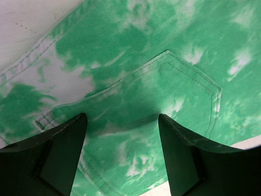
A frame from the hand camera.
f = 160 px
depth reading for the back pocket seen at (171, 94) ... 148 millimeters
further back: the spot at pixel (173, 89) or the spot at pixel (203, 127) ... the spot at pixel (203, 127)
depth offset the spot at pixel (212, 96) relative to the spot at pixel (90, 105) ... 27 millimeters
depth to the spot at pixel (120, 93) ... 137 millimeters
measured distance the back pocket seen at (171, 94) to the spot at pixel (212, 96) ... 50 millimeters
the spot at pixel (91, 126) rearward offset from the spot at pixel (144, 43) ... 27 millimeters
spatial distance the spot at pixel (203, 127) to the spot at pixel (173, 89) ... 69 millimeters
